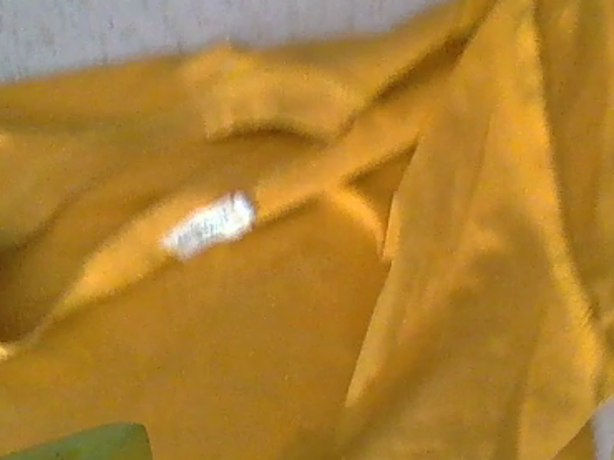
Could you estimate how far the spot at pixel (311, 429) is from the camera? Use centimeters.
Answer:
27.2 centimeters.
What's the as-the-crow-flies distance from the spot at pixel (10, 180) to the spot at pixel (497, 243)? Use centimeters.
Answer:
22.2 centimeters.
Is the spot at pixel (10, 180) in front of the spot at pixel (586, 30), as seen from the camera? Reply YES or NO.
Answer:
NO.
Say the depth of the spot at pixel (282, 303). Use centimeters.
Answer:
28.4 centimeters.
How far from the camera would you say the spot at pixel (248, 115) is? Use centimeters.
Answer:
27.7 centimeters.
